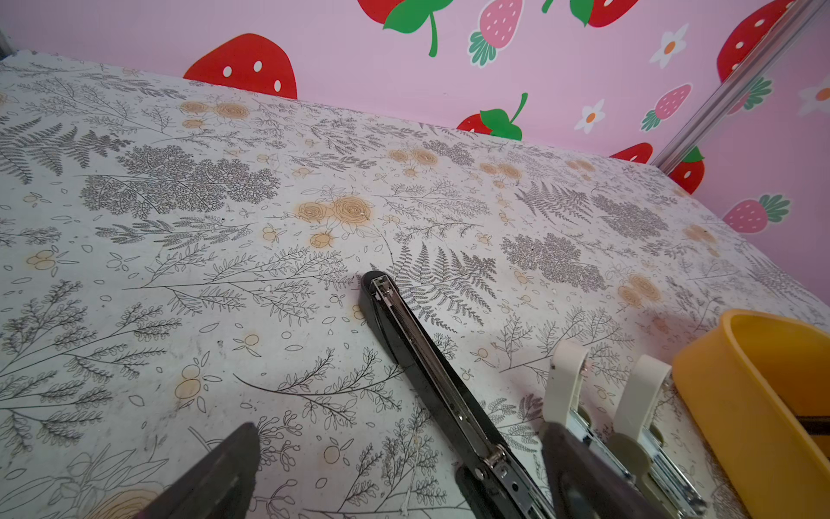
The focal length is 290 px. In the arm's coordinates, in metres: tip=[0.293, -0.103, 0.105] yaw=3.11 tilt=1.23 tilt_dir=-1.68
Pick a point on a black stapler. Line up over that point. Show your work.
Black stapler: at (427, 355)
Where the gripper would land: (361, 494)
Error right in the picture ≈ 0.034 m
Error up in the picture ≈ 0.069 m
Picture right, in the arm's axes = (cos(yaw), sin(yaw)) = (cos(3.11), sin(3.11)) = (-1.000, 0.032)
Picture up, in the arm's axes = (-sin(yaw), cos(yaw)) = (-0.032, -1.000)
Move = error right × picture right + error up × picture up = 0.034 × (-1.000, 0.032) + 0.069 × (-0.032, -1.000) = (-0.036, -0.068) m
New position = tip + move = (0.293, -0.103) + (-0.036, -0.068) = (0.257, -0.171) m
Length of the move = √((-0.036)² + (-0.068)²) = 0.077 m
Lined up to begin with (within 0.02 m)? 0.077 ≥ 0.02, so no
